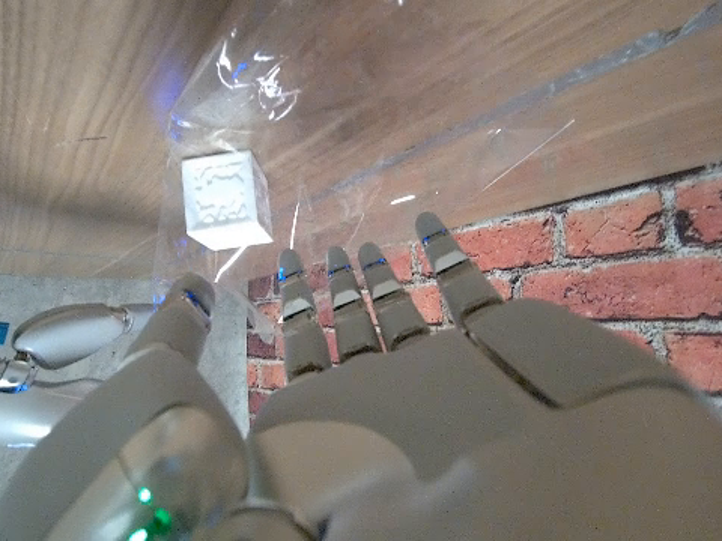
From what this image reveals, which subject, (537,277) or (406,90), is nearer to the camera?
(406,90)

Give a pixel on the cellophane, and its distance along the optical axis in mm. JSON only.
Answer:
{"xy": [297, 136], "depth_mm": 228}

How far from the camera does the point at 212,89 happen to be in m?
0.173

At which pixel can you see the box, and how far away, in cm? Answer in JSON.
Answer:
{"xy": [223, 199], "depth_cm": 21.9}

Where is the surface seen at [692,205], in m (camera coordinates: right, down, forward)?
(0.332, -0.060, 0.386)

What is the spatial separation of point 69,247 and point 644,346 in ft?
2.330

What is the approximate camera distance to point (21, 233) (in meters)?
0.348

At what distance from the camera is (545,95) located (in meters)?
0.224

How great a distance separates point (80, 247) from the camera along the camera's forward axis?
0.418 metres

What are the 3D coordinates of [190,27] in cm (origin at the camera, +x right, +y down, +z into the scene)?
(-7.3, -9.5, 13.7)

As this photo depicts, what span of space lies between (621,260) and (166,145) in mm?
472

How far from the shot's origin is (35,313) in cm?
56.7

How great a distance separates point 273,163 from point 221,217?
0.067m

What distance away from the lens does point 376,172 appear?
30.2cm

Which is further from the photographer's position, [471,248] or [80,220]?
[471,248]

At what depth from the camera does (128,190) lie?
272mm

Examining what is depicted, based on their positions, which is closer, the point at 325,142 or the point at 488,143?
the point at 325,142

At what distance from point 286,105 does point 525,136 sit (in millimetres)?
183

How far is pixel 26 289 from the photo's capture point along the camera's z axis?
0.561 meters
